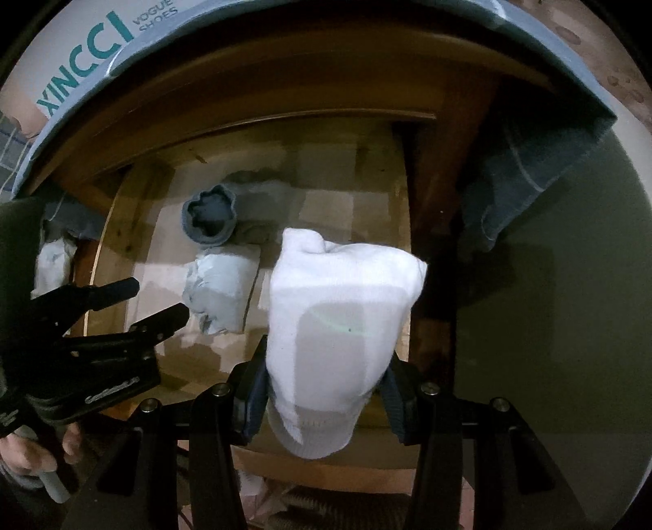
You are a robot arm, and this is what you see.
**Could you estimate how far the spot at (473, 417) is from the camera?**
2.5 inches

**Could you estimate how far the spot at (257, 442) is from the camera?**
4.2 inches

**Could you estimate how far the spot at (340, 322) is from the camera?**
3.4 inches

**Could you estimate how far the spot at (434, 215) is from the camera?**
8.6 inches

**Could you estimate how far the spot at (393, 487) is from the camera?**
3.3 inches

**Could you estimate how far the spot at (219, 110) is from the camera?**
4.7 inches

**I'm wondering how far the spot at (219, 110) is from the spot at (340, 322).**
5.5 inches

